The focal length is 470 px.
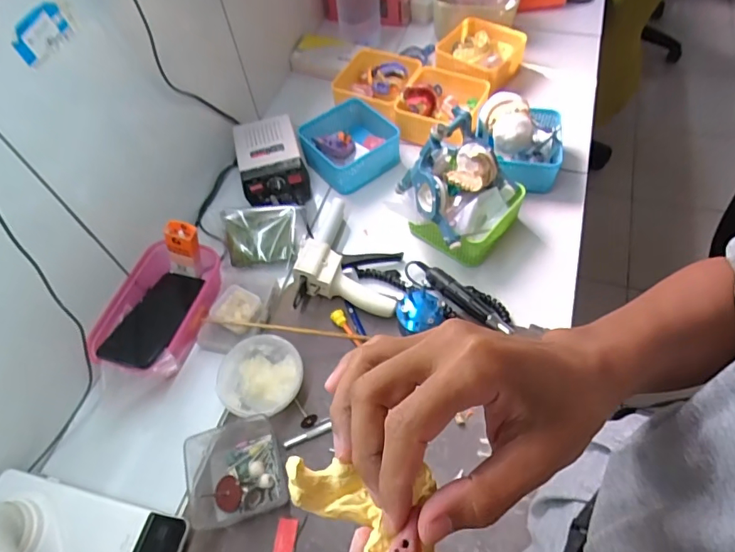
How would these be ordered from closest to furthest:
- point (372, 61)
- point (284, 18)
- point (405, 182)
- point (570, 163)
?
point (405, 182), point (570, 163), point (372, 61), point (284, 18)

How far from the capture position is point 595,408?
222 mm

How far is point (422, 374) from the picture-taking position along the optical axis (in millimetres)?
213

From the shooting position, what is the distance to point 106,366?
0.569 metres

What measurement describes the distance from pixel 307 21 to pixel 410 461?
105.0 centimetres

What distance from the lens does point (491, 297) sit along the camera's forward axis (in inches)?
25.71

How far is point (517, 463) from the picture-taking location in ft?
0.647

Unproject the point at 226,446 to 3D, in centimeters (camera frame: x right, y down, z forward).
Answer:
(-16.8, 20.4, 56.4)

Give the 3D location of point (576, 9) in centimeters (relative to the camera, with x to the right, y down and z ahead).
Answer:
(44.8, -57.1, 101.1)

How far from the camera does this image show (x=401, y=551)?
0.610 feet

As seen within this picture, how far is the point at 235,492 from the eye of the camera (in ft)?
1.737

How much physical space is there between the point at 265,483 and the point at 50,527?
0.213 meters

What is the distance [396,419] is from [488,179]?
1.773 feet

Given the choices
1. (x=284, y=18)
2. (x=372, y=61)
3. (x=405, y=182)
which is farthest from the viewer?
(x=284, y=18)

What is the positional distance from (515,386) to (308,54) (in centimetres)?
91.8

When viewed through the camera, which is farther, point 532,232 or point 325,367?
point 532,232

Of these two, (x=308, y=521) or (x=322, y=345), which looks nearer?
(x=308, y=521)

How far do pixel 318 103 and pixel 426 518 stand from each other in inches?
40.81

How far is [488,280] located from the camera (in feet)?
2.201

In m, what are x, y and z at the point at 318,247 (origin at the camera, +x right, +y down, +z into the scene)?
(-0.069, -0.040, 0.664)

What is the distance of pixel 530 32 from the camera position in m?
0.974

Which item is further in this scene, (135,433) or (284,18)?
(284,18)

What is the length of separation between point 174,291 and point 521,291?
499mm
